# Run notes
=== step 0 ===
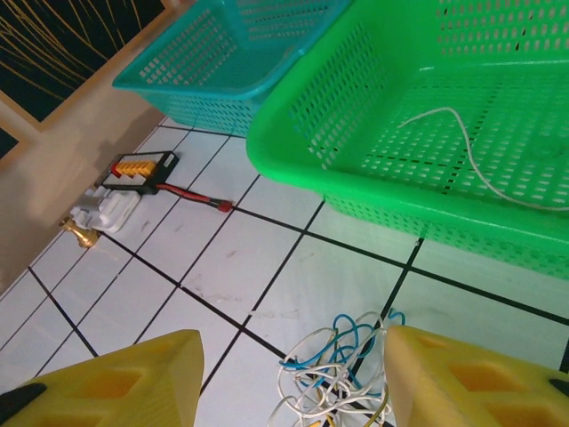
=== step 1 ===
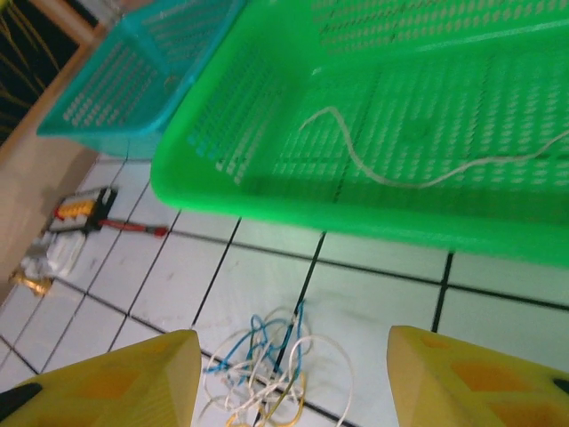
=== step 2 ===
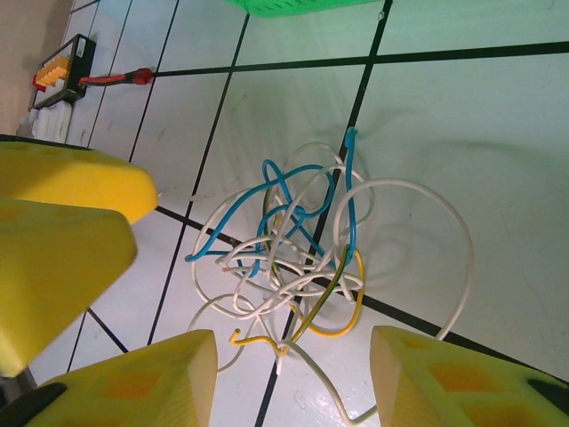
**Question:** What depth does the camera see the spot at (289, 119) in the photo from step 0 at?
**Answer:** Approximately 29.3 cm.

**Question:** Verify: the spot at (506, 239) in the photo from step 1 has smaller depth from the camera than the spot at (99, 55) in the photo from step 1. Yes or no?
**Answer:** Yes.

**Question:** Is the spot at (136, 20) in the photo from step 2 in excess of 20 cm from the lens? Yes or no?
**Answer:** Yes.

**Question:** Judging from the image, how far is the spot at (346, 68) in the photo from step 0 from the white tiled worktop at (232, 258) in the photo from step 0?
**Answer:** Approximately 21.0 cm.

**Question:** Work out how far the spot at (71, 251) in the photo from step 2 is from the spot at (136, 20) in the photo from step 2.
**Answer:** Approximately 33.1 cm.

